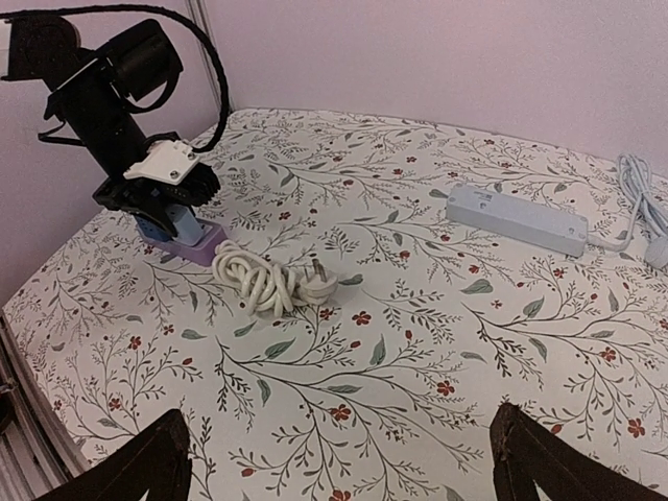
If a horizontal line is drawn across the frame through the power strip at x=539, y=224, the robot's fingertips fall below it.
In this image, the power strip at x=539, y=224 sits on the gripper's right.
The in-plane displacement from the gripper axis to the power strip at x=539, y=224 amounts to 224 millimetres right and 35 millimetres down.
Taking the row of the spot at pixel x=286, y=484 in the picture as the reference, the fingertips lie above it.
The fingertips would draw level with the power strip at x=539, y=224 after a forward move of 262 millimetres.
